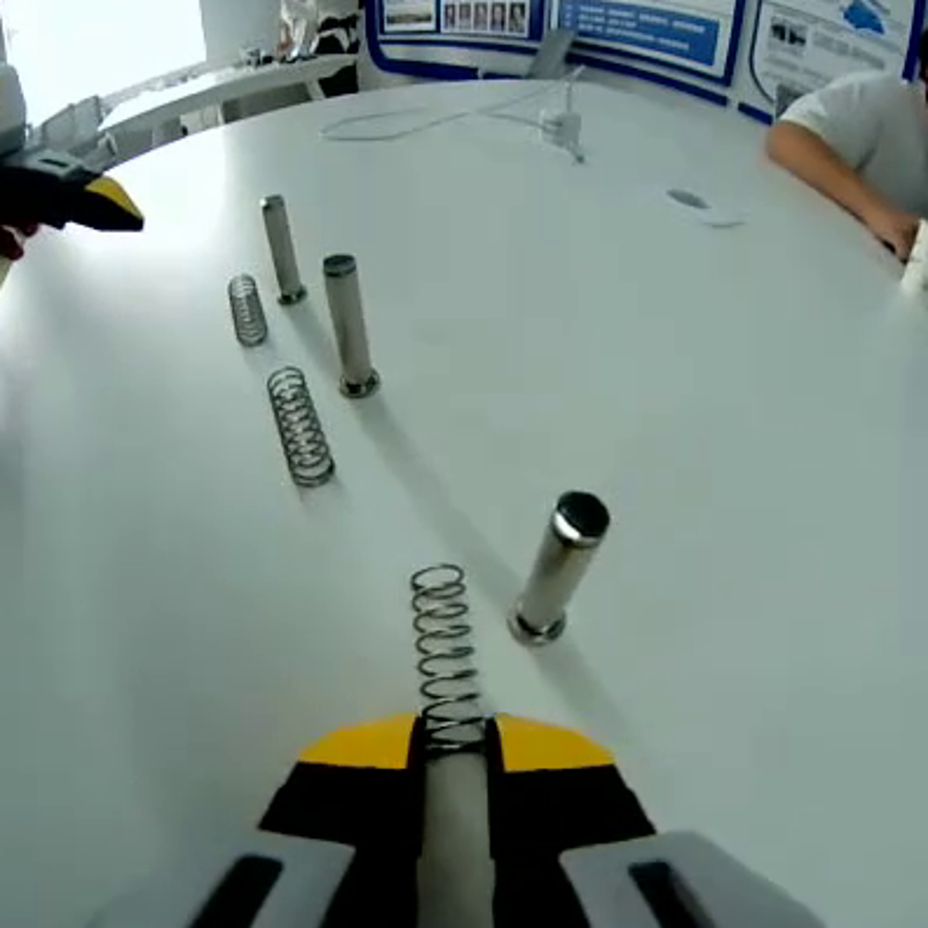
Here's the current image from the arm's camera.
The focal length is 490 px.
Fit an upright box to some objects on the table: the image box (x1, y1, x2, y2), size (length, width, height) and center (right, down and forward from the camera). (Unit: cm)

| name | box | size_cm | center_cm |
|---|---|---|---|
| silver metal pin | [509, 492, 612, 647] | [1.2, 1.2, 5.9] | [2.1, 2.9, 11.4] |

